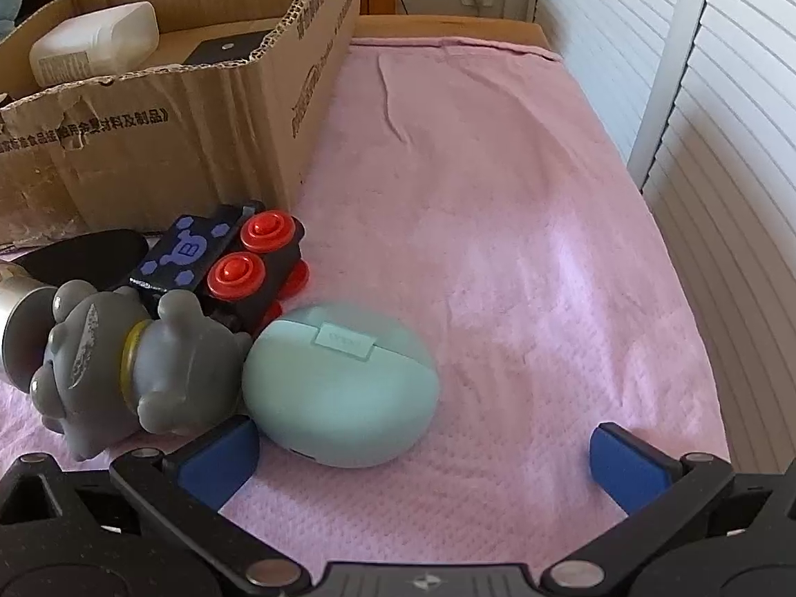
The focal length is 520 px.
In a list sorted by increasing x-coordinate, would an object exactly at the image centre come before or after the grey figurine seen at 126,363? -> After.
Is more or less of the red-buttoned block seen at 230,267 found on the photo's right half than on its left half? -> Less.
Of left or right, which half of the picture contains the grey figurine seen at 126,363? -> Left.
